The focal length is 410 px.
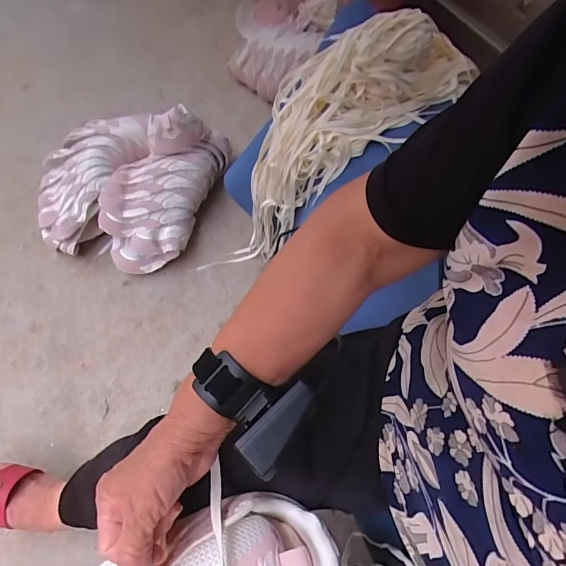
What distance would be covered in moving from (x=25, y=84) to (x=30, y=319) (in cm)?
76.6

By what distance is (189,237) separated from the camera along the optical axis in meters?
0.920

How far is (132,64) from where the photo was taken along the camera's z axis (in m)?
1.107

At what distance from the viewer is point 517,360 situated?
8.45 inches

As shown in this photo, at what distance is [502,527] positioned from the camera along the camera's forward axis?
0.822 feet

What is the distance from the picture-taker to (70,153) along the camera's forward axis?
36.89 inches

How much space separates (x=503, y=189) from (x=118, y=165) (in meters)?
0.941

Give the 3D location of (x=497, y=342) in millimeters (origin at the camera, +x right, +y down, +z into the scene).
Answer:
(117, 33, 224)

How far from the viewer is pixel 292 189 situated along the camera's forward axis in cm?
71.2

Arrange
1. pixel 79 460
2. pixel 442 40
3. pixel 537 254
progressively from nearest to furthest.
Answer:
pixel 537 254 → pixel 442 40 → pixel 79 460

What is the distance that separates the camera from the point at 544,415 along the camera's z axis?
0.205 metres

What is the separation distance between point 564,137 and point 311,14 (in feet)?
4.659

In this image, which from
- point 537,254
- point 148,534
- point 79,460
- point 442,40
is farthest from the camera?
point 79,460

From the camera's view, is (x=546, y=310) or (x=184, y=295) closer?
(x=546, y=310)

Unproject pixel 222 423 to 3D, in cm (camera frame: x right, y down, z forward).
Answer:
(-4.5, 10.3, 30.1)

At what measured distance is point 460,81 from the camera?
25.73 inches

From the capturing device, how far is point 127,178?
0.881 metres

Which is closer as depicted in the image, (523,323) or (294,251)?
(523,323)

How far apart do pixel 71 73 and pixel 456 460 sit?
1.393m

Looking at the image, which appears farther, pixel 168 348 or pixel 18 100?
pixel 18 100

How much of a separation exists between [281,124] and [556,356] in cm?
59.1

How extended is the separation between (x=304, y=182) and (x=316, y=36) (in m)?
0.731

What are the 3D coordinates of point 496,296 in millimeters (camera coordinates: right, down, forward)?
(118, 7, 226)
